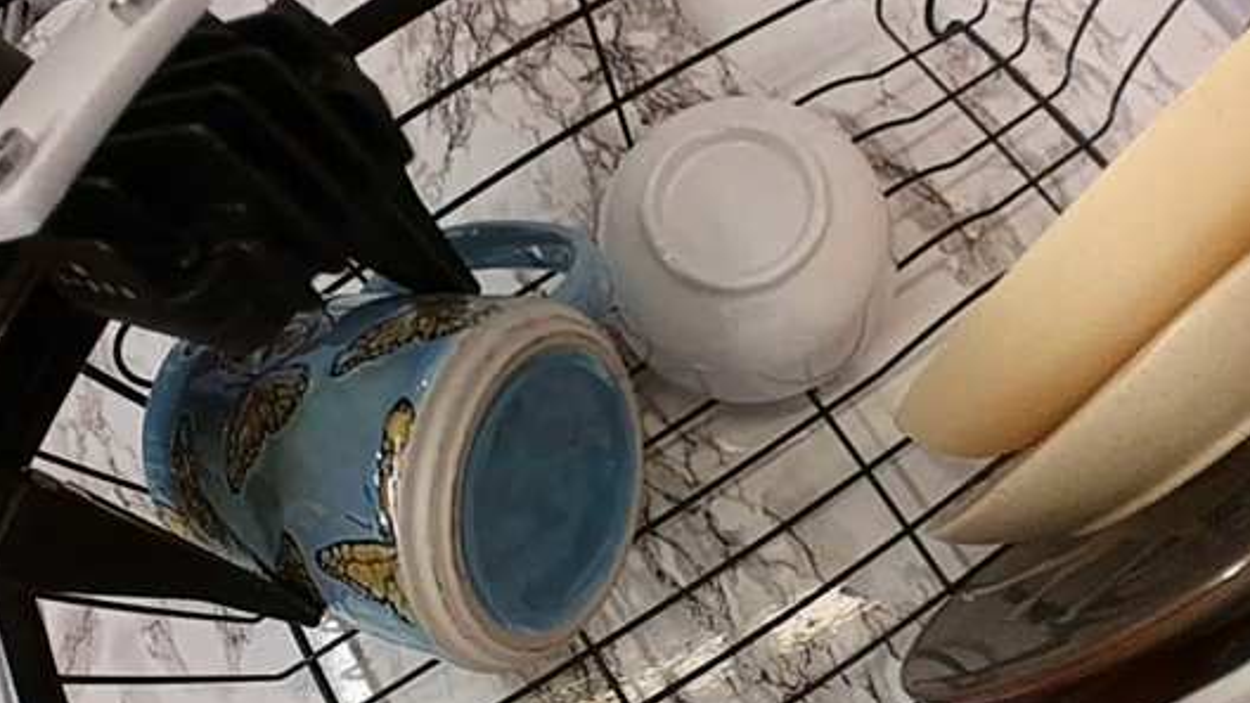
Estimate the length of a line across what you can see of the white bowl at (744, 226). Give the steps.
Real size ≈ 10.3 cm
Opposite edges: (708, 102), (793, 393)
Size in the image = √((793 - 708)² + (393 - 102)²) = 303 px
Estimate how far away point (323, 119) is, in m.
0.15
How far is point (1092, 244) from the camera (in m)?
0.12
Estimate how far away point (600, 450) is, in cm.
20.0
